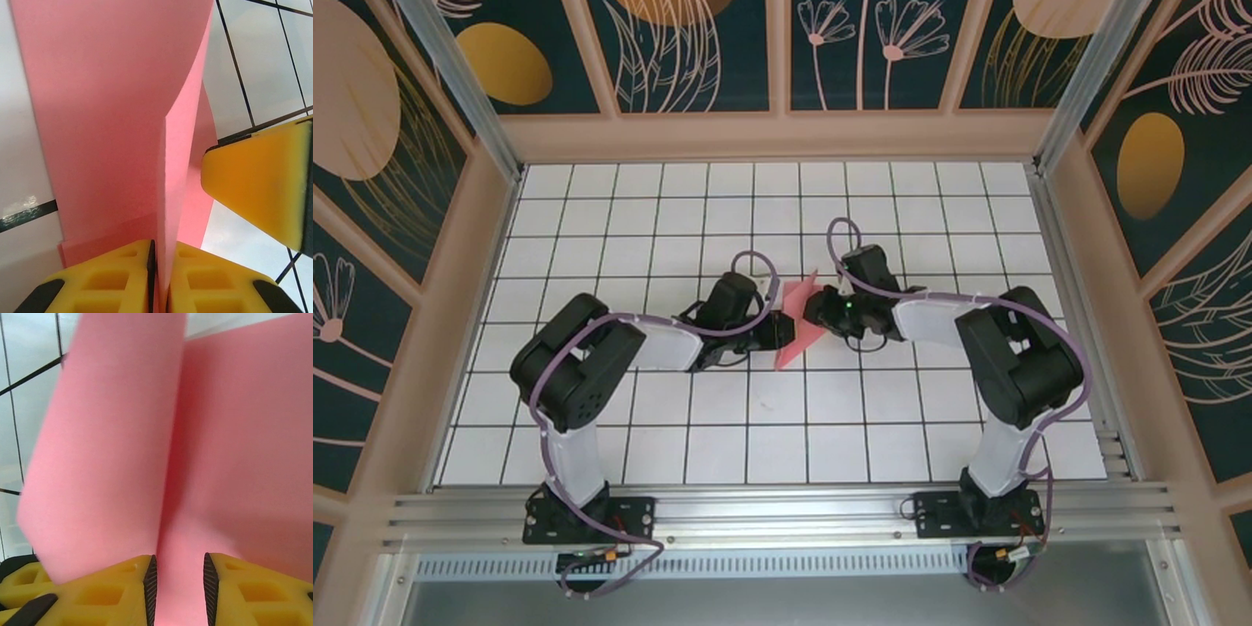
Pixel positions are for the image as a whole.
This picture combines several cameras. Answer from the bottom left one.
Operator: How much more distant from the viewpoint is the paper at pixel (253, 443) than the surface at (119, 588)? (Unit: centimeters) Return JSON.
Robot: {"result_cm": 2.2}
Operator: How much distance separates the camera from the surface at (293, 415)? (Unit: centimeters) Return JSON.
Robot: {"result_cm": 8.0}
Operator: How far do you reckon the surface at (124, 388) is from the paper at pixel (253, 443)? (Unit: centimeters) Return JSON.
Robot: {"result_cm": 5.4}
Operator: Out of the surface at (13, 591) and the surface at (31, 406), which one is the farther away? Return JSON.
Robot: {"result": "surface at (31, 406)"}
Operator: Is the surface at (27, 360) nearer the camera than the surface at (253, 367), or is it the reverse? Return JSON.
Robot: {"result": "surface at (253, 367)"}
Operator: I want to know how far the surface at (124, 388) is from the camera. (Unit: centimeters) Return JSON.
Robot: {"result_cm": 10.3}
